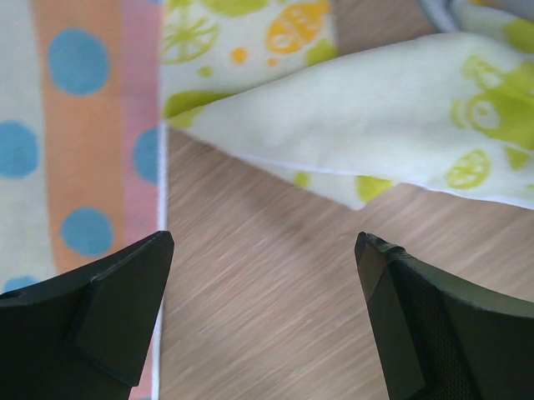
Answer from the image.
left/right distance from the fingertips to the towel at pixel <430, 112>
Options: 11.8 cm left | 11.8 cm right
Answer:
11.8 cm right
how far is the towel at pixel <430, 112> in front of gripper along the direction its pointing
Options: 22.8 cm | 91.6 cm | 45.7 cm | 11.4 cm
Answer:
11.4 cm
